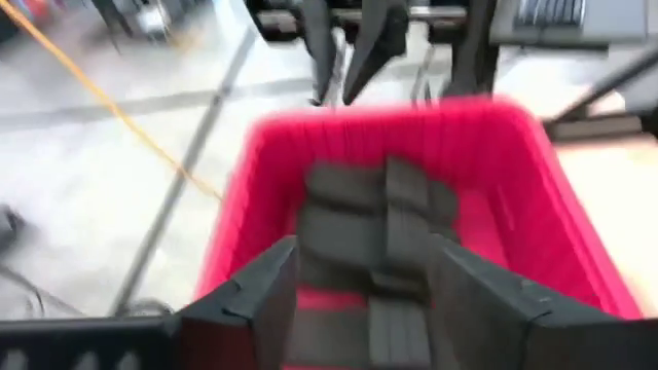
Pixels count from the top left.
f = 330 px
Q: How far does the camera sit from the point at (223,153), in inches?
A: 89.8 inches from the camera.
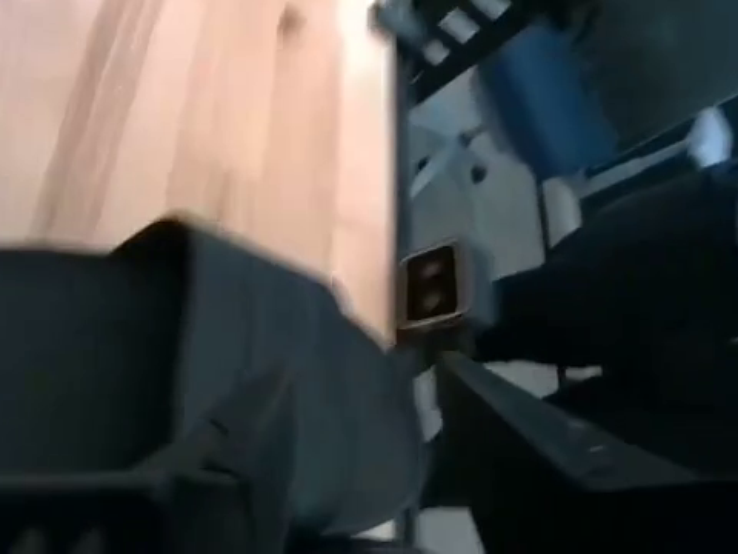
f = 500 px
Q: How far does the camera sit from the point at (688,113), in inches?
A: 55.5 inches from the camera.
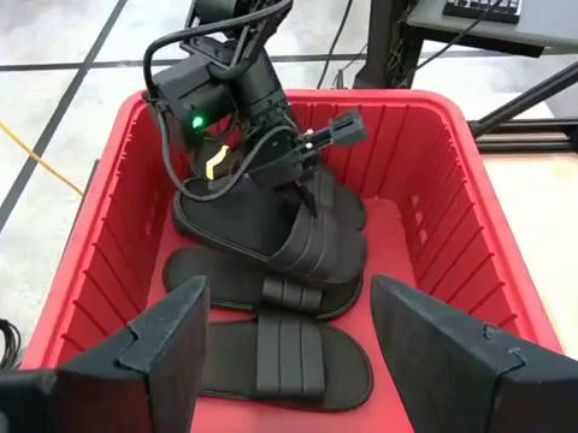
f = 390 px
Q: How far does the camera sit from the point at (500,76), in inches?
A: 94.8 inches from the camera.
